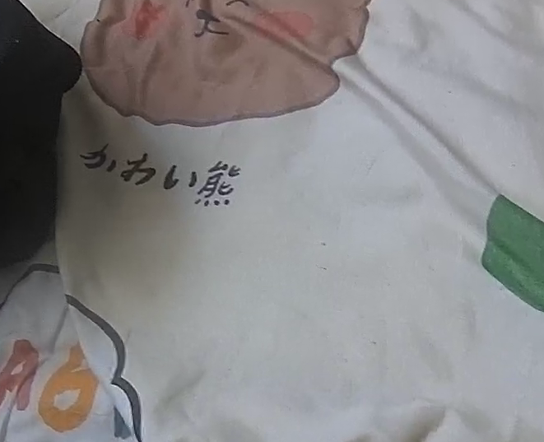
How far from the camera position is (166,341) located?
255mm

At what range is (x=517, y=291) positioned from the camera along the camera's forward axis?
219 mm

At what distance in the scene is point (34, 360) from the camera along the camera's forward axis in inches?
10.61

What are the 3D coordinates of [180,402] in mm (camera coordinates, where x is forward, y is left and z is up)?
(236, 36, -72)

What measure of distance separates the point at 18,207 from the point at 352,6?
217mm

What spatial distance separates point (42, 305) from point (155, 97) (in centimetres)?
13.6

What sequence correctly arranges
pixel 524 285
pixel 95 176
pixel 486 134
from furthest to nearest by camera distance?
pixel 95 176 > pixel 486 134 > pixel 524 285

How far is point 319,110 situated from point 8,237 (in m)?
0.170

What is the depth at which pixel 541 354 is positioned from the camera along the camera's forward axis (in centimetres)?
20.0

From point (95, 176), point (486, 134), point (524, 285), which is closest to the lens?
point (524, 285)

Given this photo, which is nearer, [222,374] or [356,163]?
[222,374]

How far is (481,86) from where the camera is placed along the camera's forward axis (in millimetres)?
283

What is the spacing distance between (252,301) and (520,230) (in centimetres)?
11.5

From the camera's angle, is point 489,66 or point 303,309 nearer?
point 303,309

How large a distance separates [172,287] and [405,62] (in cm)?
16.4

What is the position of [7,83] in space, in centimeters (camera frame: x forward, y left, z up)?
(26.6, 12.2, 6.9)

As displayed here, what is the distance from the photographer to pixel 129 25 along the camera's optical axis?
391 millimetres

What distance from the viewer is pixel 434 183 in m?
0.259

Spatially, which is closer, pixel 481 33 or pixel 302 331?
pixel 302 331

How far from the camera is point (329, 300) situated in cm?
24.4

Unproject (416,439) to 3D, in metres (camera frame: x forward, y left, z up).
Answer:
(0.196, -0.051, -0.073)

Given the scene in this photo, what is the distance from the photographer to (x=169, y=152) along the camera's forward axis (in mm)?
321
